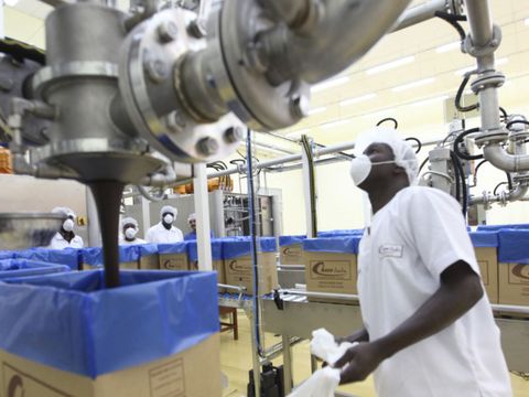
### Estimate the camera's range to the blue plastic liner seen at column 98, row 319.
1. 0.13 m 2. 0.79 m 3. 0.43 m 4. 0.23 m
2

